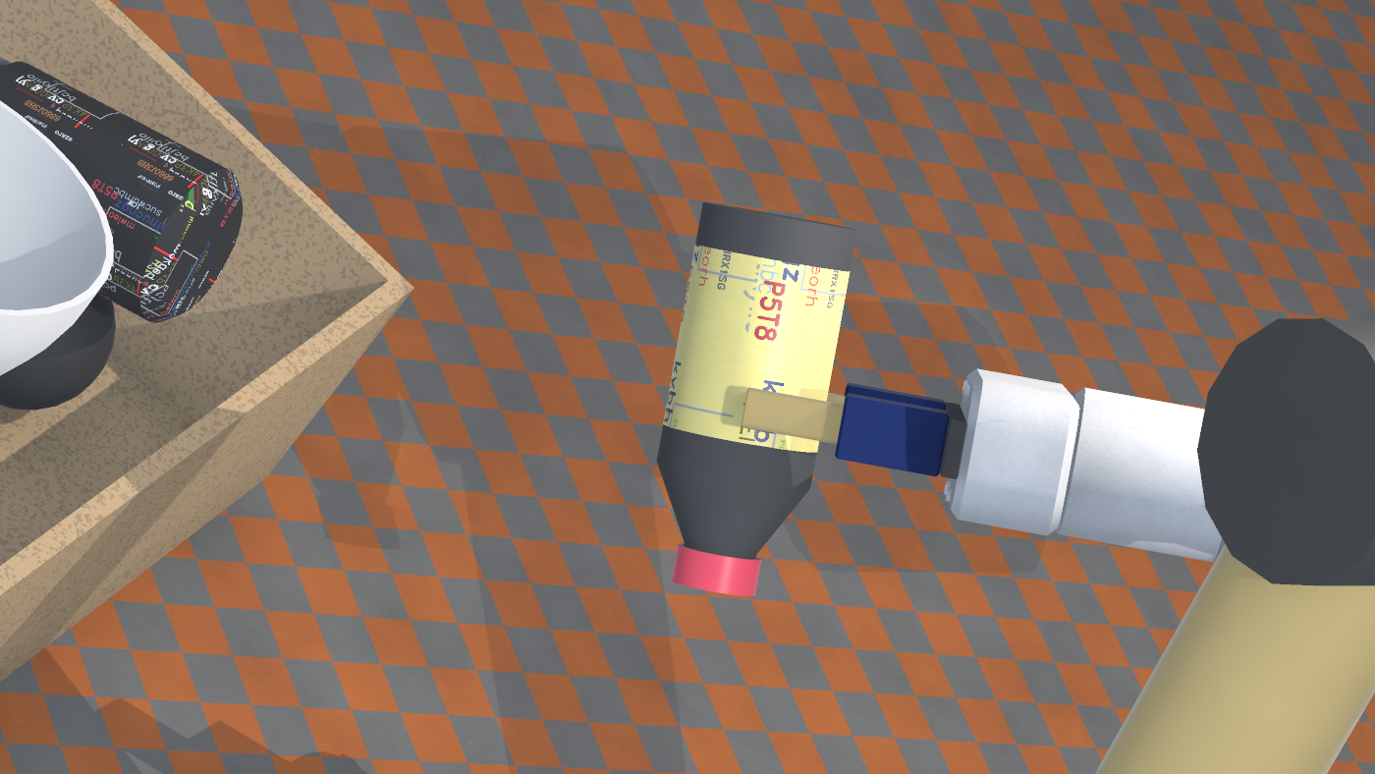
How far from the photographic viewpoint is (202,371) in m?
2.082

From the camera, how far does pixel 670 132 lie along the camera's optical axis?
7.940ft

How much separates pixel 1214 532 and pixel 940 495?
21.47 inches

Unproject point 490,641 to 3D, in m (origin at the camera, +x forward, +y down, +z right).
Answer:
(2.109, 0.104, -0.080)

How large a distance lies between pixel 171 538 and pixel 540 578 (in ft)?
0.649

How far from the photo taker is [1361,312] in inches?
104.65

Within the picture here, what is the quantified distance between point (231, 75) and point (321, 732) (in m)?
0.369

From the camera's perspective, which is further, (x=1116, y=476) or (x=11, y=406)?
(x=11, y=406)

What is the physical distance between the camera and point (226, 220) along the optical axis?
6.495 feet

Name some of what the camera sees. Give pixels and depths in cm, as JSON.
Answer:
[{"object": "bottle", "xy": [732, 348], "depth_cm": 180.6}]

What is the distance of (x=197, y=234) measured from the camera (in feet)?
6.433

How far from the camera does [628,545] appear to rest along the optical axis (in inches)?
86.61

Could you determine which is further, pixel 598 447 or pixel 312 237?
pixel 598 447

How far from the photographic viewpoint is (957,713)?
225.0 centimetres

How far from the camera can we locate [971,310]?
2461mm

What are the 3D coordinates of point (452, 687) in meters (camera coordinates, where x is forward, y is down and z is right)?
(2.078, 0.120, -0.094)

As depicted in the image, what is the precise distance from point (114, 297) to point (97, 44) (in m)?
0.127

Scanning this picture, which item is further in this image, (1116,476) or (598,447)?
(598,447)
